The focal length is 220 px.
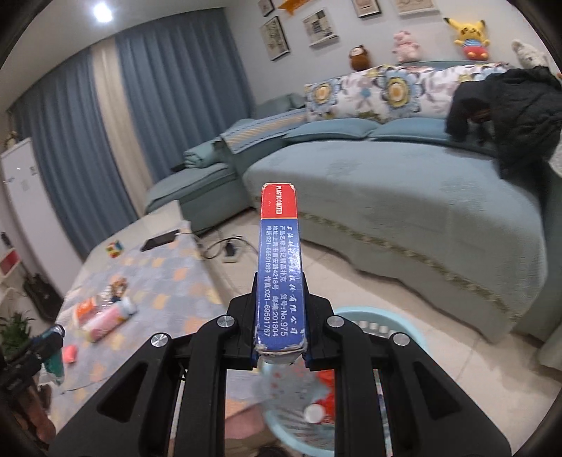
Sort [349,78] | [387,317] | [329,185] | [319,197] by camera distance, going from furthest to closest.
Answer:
[349,78], [319,197], [329,185], [387,317]

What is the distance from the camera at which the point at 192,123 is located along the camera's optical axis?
211.8 cm

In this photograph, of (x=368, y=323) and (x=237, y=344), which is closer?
(x=237, y=344)

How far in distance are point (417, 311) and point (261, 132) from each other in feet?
4.35

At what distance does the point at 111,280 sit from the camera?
1.806ft

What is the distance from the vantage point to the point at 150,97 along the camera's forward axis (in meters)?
1.74

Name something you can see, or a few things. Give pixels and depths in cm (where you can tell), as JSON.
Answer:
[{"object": "white cap", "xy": [314, 413]}, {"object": "black jacket", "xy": [509, 113]}, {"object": "small pink-red wrapper", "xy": [69, 353]}, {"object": "patterned table", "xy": [169, 278], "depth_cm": 47.8}, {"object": "blue sofa", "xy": [404, 197], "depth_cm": 51.5}, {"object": "pale blue basket", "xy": [365, 313], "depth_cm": 33.8}]

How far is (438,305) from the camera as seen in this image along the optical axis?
1.796ft

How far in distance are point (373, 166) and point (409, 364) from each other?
0.72m

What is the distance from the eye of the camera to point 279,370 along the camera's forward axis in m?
0.31

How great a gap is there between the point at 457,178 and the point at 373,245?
0.38 m

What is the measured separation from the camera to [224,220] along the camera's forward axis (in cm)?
168.9

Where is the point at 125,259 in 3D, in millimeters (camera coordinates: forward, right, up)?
(656, -585, -117)

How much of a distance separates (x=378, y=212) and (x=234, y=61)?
8.769 feet

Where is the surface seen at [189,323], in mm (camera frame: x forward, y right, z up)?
(335, -164, -169)

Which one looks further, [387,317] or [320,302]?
[387,317]

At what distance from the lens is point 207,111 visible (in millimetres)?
2162

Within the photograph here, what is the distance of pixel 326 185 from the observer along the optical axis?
0.76 m
